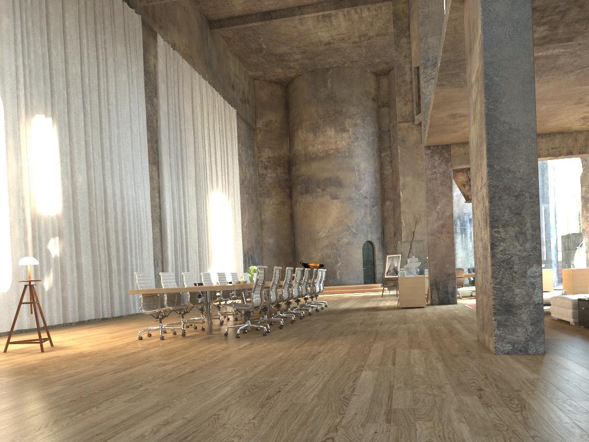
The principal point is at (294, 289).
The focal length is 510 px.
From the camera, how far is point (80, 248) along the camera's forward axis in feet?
37.7

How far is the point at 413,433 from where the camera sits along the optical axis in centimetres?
254

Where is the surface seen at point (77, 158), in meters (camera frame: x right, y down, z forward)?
(-4.98, -3.00, 11.59)

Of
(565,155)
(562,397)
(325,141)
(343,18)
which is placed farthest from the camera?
(325,141)

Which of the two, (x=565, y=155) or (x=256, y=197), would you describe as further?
(x=256, y=197)

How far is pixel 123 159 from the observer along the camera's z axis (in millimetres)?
13599

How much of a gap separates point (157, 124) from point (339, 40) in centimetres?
1139

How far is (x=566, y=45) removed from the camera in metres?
7.00

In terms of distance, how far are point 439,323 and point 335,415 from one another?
5399mm

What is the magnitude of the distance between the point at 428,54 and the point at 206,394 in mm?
11330

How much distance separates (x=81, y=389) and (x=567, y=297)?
6357mm

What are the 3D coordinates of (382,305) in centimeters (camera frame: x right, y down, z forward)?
(232, 42, 1326)

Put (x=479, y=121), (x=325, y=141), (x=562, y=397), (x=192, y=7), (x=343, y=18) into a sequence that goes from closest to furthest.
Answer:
(x=562, y=397) < (x=479, y=121) < (x=192, y=7) < (x=343, y=18) < (x=325, y=141)

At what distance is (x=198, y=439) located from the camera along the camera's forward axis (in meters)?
2.61

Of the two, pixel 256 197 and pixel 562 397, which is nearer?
pixel 562 397

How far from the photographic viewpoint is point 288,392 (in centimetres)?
359

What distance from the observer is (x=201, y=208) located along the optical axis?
18.7 meters

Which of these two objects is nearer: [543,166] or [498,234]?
[498,234]

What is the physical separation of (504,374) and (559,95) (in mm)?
7351

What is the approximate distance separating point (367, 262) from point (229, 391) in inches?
926

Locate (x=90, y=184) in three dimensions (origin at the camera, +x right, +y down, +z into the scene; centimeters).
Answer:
(-484, -249, 1200)

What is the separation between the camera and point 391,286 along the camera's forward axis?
57.8ft

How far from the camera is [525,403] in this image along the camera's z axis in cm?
300
